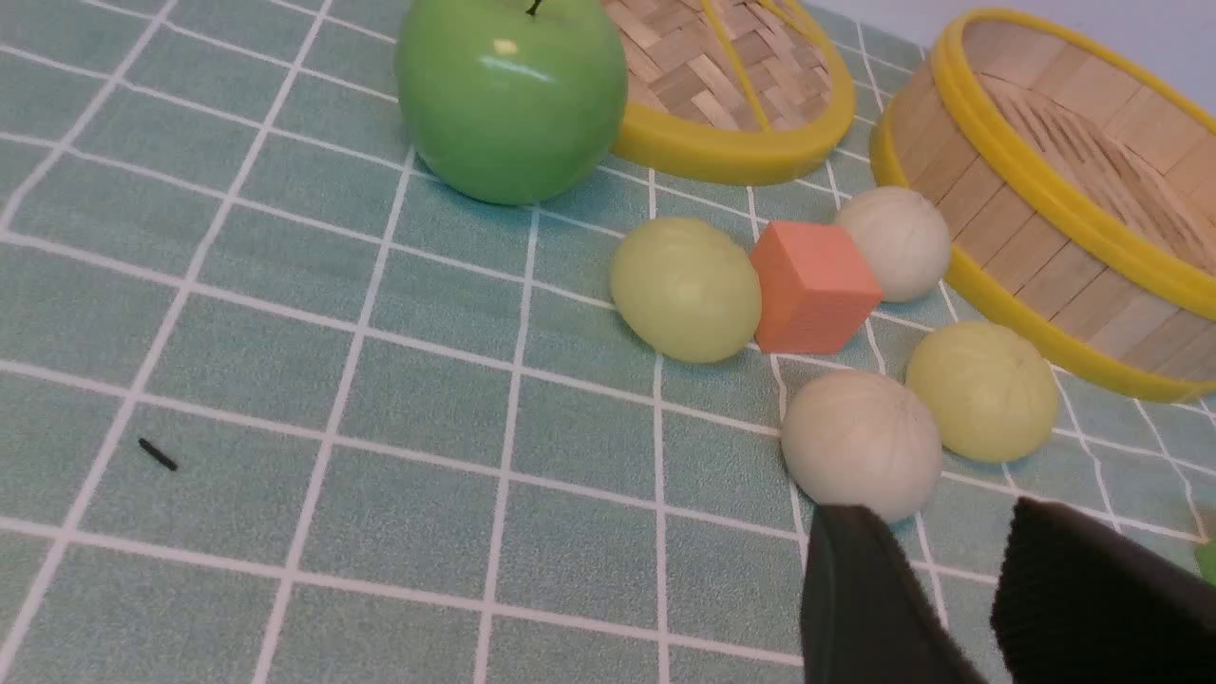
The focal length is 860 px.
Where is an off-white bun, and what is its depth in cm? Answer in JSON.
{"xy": [859, 443], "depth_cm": 26.5}
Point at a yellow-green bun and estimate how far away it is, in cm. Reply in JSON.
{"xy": [984, 389], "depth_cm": 30.5}
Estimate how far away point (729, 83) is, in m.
0.39
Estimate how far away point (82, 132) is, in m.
0.27
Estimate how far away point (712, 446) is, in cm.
28.1
